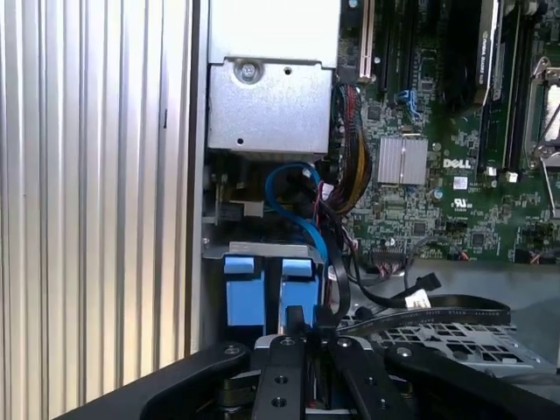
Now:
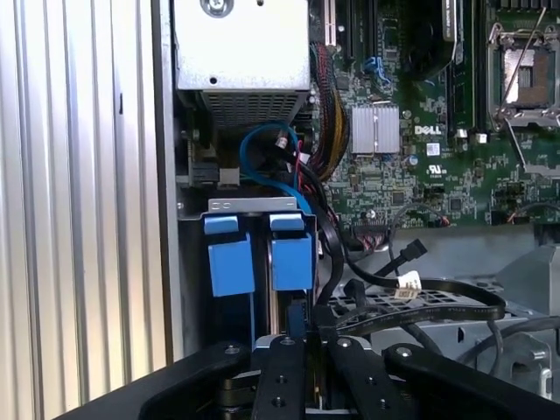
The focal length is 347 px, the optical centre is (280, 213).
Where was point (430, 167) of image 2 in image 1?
[456, 200]
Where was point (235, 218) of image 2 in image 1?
[252, 260]
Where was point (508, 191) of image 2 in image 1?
[536, 230]
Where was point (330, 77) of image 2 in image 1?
[356, 120]
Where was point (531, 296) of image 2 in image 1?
[542, 341]
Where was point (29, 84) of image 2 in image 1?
[87, 99]
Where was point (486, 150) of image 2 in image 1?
[516, 187]
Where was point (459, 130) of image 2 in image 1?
[489, 168]
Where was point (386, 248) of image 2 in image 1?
[402, 274]
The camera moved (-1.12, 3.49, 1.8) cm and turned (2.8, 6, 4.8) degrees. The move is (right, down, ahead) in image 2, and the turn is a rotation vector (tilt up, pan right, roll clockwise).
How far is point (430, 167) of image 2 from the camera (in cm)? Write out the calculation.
Same point in image 1: (456, 200)
Lens distortion: small
With the camera's turn undone = (456, 200) rotated by (-2.8, -6, -4.8) degrees = (411, 205)
Parallax in y = 205 - 167 = 38 px
Pixels from centre = 205 - 213 = -8 px
Depth = (focal length · move down - pixels from centre · move ahead) / parallax = (347 · 3.49 - (-8) · 1.8) / 38 = (1211.03 - (-14.4)) / 38 = 1225.43 / 38 = 32.2 cm
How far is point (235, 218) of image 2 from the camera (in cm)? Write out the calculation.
Same point in image 1: (252, 260)
Lens distortion: small
With the camera's turn undone = (252, 260) rotated by (-2.8, -6, -4.8) degrees = (220, 282)
Parallax in y = 282 - 218 = 64 px
Pixels from centre = 282 - 213 = 69 px
Depth = (focal length · move down - pixels from centre · move ahead) / parallax = (347 · 3.49 - 69 · 1.8) / 64 = (1211.03 - 124.2) / 64 = 1086.83 / 64 = 17.0 cm
